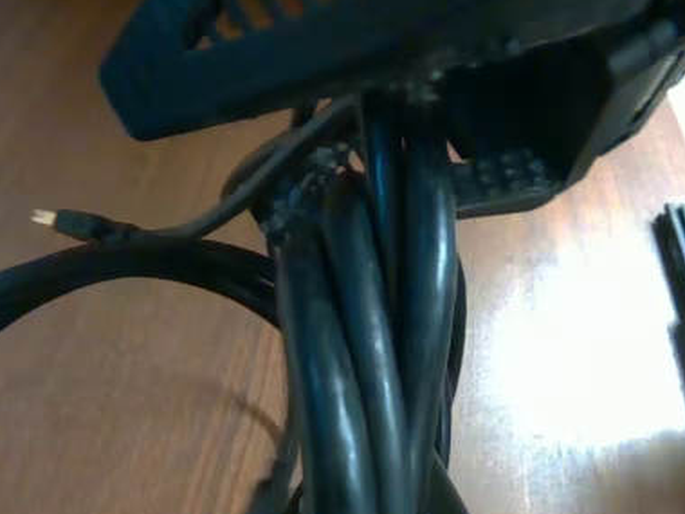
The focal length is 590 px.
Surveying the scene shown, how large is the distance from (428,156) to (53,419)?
0.379 meters

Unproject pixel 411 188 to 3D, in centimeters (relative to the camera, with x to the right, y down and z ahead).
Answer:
(1.1, -1.0, 8.8)

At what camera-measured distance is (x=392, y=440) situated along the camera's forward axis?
75mm

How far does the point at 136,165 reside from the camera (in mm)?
537

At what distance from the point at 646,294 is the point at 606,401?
0.110m

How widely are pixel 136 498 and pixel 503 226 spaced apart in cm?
34.7

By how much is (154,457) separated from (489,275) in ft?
0.914

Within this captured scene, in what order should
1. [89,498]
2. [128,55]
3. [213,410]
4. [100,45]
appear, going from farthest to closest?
1. [100,45]
2. [213,410]
3. [89,498]
4. [128,55]

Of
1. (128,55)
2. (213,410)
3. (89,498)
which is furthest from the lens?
(213,410)

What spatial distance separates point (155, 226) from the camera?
1.617 feet

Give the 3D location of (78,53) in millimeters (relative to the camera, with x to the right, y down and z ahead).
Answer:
(-277, -215, 640)

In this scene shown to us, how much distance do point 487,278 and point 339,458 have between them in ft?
1.360

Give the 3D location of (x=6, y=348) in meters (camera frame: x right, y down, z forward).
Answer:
(-0.231, 0.063, 0.421)

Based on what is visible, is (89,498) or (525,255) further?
(525,255)

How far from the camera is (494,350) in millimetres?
426

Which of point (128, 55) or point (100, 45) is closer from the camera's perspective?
point (128, 55)

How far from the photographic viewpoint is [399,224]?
87mm

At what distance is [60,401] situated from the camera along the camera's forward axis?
0.397 meters

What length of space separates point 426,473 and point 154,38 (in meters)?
0.074

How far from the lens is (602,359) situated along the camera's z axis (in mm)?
422

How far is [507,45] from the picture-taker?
83 millimetres

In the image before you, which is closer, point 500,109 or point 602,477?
point 500,109

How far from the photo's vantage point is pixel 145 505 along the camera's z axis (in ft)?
1.170
